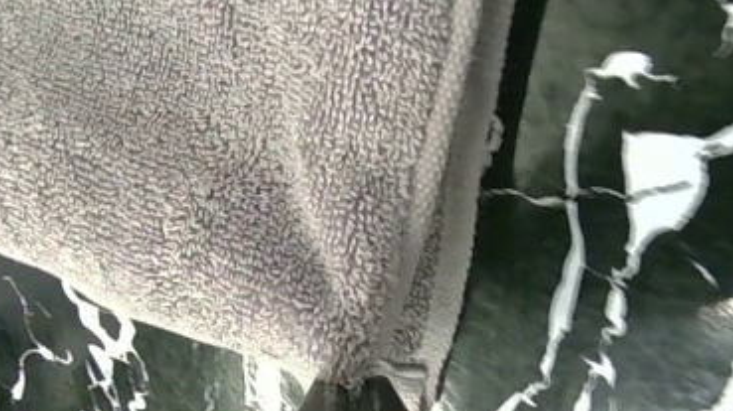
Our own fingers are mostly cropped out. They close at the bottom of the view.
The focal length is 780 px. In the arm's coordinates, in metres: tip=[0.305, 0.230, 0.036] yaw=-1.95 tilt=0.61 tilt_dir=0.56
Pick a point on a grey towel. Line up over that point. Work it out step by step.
Grey towel: at (167, 52)
Where the gripper would land: (354, 391)
Error right in the image: about -0.050 m
Error up in the image: about 0.055 m
Image right, in the arm's axes = (cos(yaw), sin(yaw)) = (cos(-1.95), sin(-1.95)) = (-0.370, -0.929)
Image up, in the arm's axes = (-sin(yaw), cos(yaw)) = (0.929, -0.370)
Move = error right * image right + error up * image up = -0.050 * (-0.370, -0.929) + 0.055 * (0.929, -0.370) = (0.070, 0.026) m
Target = tip + move = (0.305, 0.230) + (0.070, 0.026) = (0.375, 0.256) m
Distance to move = sqrt(0.070^2 + 0.026^2) = 0.075 m
Lined up before moving (within 0.02 m)? 0.075 >= 0.02, so no
